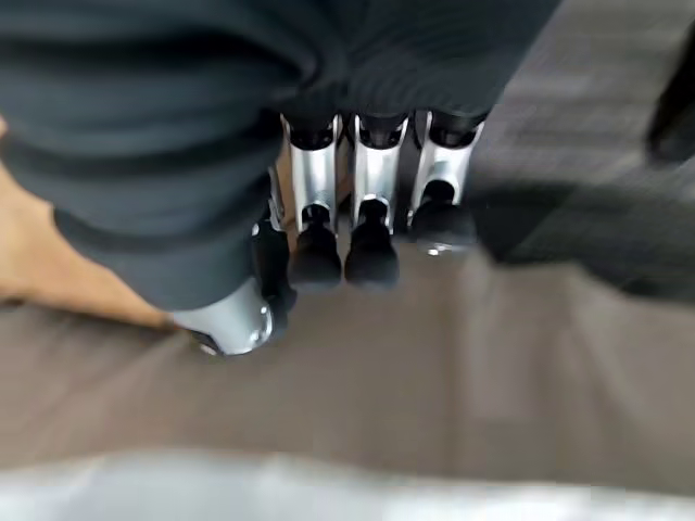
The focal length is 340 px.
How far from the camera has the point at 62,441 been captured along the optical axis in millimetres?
198

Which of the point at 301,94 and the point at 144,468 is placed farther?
the point at 144,468

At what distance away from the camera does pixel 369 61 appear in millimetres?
61

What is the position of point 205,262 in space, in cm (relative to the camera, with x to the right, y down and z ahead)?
(-2.4, -0.3, 6.7)

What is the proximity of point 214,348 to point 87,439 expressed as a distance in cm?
16.7

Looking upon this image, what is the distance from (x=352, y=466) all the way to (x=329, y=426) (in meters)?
0.024

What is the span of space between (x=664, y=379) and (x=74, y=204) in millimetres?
273

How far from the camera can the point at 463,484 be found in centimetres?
15.8

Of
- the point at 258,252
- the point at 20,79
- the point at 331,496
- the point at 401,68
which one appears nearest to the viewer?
the point at 20,79

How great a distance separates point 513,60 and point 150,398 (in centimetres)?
23.7

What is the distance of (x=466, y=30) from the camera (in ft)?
0.189

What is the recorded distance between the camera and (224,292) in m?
0.077

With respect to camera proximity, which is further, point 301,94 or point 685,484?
point 685,484

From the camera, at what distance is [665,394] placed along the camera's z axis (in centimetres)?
18.5

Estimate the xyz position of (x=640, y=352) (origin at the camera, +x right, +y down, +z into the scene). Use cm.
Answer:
(18.3, 4.5, 20.3)

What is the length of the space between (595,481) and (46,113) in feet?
0.741

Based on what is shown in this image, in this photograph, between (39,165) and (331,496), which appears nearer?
(39,165)

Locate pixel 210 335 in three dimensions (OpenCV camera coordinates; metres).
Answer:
(-0.031, 0.015, 0.088)

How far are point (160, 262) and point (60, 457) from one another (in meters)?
0.204

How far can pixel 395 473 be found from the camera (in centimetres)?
16.6

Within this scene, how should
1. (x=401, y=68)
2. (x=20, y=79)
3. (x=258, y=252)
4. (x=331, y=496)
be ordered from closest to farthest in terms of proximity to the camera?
(x=20, y=79)
(x=401, y=68)
(x=258, y=252)
(x=331, y=496)

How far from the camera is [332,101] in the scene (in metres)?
0.069

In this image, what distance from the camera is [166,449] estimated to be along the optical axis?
0.186m
